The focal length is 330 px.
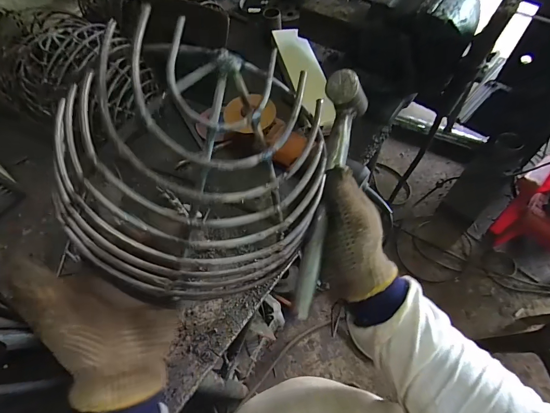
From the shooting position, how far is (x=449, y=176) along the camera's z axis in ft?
5.387

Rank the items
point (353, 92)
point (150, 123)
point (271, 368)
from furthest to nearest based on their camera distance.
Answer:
point (271, 368)
point (353, 92)
point (150, 123)

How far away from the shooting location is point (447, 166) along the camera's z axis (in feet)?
5.436

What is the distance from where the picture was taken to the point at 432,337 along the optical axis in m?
0.318

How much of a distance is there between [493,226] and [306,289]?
143.9 centimetres

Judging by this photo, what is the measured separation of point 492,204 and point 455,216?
0.176 metres

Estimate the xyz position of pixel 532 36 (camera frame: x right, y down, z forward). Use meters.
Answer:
(0.768, -0.509, 0.987)

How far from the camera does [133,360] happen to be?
0.898ft

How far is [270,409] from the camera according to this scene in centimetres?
35.9

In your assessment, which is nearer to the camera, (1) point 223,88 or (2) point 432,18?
(1) point 223,88

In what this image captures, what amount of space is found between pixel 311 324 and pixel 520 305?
0.847 m

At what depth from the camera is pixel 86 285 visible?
0.285 metres

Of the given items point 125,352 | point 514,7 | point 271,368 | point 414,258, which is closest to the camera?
point 125,352

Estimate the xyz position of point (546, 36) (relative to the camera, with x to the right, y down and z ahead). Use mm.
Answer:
(781, -489, 952)

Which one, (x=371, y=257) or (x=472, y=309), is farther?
(x=472, y=309)

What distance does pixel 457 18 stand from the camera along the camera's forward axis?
510 millimetres

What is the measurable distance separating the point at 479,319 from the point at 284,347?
2.482 ft

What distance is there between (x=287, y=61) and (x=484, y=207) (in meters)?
1.198

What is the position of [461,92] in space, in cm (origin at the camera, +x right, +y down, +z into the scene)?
(33.6, -20.5, 59.6)

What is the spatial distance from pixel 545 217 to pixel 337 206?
4.351 feet

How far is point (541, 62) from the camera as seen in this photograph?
1.023 meters

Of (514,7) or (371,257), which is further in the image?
(514,7)

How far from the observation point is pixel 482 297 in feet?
4.441
